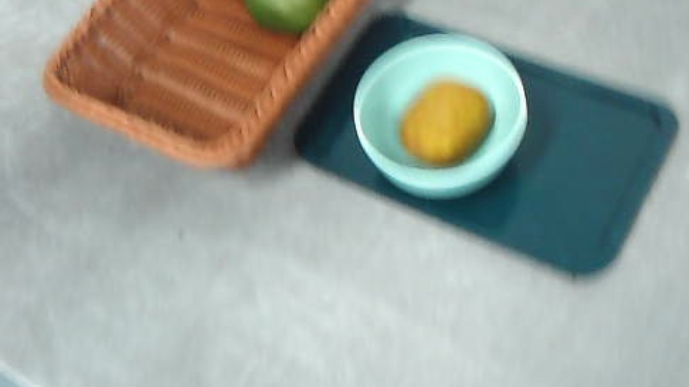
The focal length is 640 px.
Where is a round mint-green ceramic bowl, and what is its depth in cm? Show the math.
Pixel: (393, 81)
Edges: (382, 172), (501, 52)
Span in the image = √((501 − 382)² + (172 − 52)²) = 169 px
Real span ≈ 12.2 cm
Depth = focal length × real span / span in the image = 640 × 12.2 / 169 = 46.2 cm
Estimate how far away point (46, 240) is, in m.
0.51
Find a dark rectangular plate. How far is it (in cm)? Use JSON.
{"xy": [563, 204], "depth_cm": 46.8}
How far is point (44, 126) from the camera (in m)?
0.55
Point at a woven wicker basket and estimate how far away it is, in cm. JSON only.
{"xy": [169, 64], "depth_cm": 55.1}
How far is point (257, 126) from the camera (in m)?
0.46
